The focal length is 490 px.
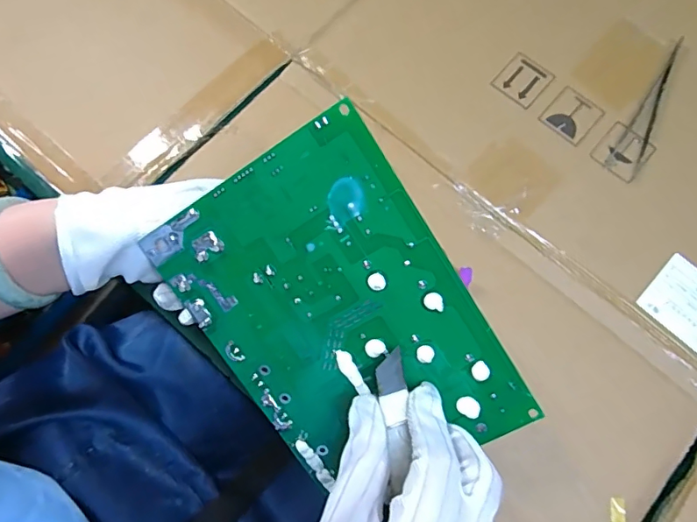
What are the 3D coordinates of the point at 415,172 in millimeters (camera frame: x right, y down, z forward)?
(50, -66, 371)

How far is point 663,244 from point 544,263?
0.288 ft

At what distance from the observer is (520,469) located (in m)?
0.319

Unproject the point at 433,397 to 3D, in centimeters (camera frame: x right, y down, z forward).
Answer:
(4.4, 7.1, 25.7)

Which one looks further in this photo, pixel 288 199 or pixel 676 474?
pixel 676 474

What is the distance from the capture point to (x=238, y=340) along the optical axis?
279 millimetres

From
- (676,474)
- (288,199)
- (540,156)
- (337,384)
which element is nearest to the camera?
(288,199)

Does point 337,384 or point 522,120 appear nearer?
point 337,384

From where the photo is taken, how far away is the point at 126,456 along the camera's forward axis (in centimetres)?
37.8

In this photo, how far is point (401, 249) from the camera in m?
0.254

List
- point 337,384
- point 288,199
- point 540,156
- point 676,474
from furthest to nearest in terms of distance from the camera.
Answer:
1. point 540,156
2. point 676,474
3. point 337,384
4. point 288,199

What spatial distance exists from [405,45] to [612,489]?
1.147ft

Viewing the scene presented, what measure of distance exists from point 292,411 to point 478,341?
114 mm

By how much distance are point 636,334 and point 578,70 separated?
208 millimetres

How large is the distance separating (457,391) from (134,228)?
0.200 metres

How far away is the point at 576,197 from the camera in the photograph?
0.364 meters

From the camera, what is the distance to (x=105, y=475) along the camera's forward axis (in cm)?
35.7

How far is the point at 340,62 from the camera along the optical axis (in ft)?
1.284

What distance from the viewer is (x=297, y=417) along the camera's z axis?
28.9 cm

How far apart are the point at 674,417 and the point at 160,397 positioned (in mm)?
376

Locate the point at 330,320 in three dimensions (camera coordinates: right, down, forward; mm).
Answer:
(-10, 32, 268)

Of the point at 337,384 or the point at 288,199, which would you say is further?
the point at 337,384

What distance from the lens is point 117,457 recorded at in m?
0.375
